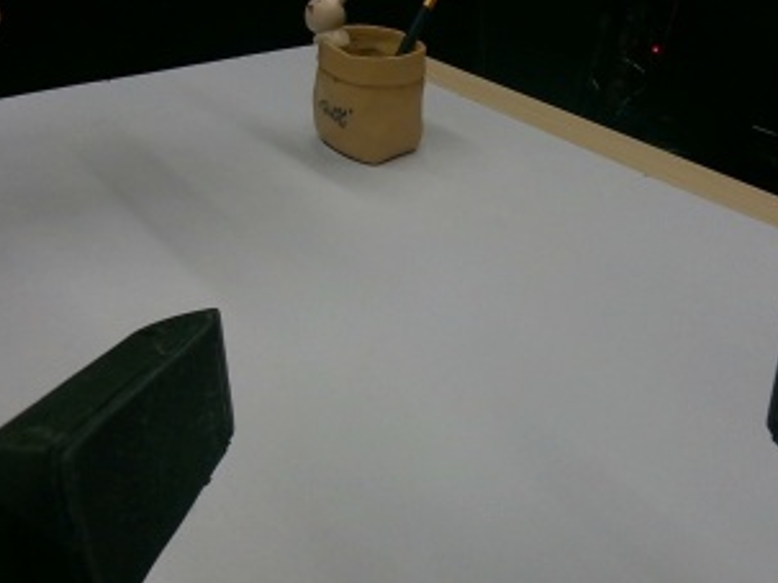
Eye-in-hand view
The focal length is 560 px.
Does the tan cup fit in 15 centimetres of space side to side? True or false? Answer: True.
